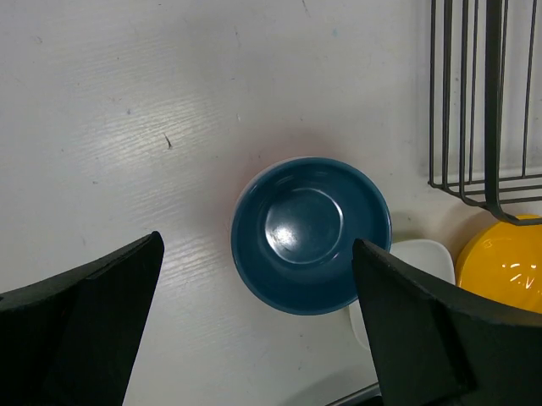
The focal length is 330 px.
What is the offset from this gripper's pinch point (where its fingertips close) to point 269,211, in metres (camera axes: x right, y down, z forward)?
(0.006, -0.012, 0.127)

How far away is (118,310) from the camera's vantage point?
0.352ft

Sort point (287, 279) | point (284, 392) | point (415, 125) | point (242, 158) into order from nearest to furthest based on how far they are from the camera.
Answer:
point (287, 279) → point (242, 158) → point (415, 125) → point (284, 392)

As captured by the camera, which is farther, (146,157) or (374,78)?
(374,78)

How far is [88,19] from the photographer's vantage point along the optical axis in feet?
0.838

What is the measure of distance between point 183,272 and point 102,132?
138 millimetres

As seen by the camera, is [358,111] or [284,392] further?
[284,392]

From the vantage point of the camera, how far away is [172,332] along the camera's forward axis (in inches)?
12.14

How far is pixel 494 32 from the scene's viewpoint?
7.78 inches

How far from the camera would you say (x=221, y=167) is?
0.291 metres

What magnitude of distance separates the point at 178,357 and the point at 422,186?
0.289 meters

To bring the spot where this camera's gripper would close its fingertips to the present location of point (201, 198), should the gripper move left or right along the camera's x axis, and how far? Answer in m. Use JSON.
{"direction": "left", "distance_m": 0.055}

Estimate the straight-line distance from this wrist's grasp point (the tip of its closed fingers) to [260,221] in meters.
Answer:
0.127

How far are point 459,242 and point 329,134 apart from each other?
0.603 feet

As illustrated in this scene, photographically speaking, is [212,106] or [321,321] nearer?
[212,106]

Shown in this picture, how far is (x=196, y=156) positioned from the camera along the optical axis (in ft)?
0.938

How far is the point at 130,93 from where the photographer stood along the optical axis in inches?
10.59

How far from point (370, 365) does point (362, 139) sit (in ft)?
0.780

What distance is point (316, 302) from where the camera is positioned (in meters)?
0.254

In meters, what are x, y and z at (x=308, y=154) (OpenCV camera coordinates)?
(0.035, -0.046, 0.302)

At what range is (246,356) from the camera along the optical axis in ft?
1.068

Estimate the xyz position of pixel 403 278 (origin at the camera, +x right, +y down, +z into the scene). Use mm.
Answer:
(39, 21, 96)

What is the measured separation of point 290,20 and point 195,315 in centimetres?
27.7

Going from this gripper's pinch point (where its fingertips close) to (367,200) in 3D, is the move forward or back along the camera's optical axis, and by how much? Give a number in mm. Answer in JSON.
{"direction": "forward", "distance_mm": 102}

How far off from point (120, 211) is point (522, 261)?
15.42 inches

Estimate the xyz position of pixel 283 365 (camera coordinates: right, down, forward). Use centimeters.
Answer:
(1.4, 16.3, 33.4)

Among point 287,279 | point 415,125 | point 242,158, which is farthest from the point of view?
point 415,125
